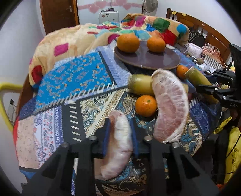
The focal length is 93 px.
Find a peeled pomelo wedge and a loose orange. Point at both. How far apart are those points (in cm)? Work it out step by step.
Peeled pomelo wedge: at (171, 105), depth ≈ 11.4 cm
Loose orange: at (145, 106), depth ≈ 12.6 cm
Gap across the image ≈ 3.4 cm
Depth gap = 12.6 - 11.4 = 1.2 cm
Distance = √(gap across the image² + depth gap²) = √(3.4² + 1.2²) = 3.6 cm
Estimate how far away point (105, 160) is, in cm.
8.8
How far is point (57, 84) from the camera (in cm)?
19.3
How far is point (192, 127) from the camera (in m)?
0.12
